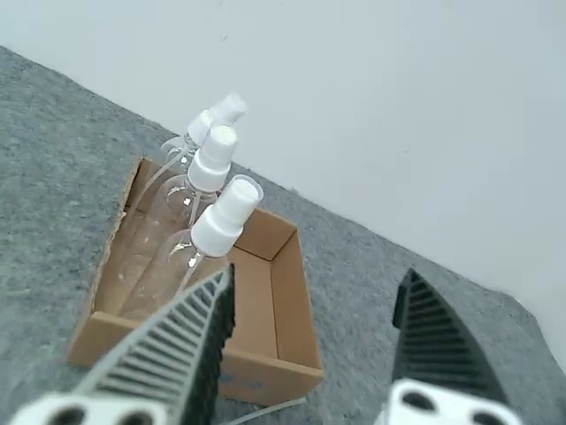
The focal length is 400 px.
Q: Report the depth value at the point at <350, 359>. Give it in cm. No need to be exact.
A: 33
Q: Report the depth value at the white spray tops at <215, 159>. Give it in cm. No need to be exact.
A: 24
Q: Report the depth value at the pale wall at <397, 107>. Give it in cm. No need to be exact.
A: 49
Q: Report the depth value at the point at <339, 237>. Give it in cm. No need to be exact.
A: 46
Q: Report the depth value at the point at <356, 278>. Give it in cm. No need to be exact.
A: 42
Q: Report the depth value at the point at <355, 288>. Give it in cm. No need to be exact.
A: 41
